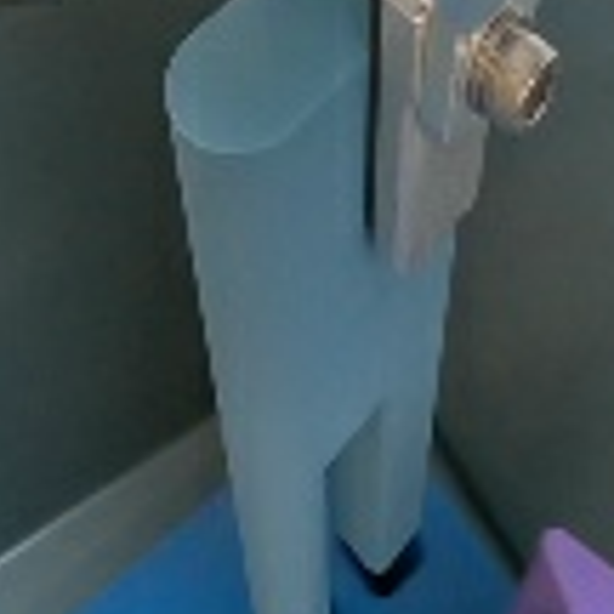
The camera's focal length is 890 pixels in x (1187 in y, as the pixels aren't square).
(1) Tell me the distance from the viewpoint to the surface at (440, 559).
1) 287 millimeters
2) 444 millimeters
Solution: 1) 287 millimeters
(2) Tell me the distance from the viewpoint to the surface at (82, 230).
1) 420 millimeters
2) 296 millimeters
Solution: 2) 296 millimeters
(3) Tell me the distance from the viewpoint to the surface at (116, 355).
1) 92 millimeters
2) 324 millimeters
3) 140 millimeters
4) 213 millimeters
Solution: 2) 324 millimeters
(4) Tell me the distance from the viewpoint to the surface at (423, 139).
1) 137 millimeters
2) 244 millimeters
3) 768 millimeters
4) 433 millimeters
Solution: 1) 137 millimeters
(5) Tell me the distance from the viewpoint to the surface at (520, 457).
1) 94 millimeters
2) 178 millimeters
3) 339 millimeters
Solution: 3) 339 millimeters
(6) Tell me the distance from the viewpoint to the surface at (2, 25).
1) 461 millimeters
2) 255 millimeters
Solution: 2) 255 millimeters
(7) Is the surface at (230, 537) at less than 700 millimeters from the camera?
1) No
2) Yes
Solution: 2) Yes
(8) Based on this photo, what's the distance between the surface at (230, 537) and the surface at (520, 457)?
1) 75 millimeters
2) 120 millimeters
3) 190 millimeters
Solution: 2) 120 millimeters
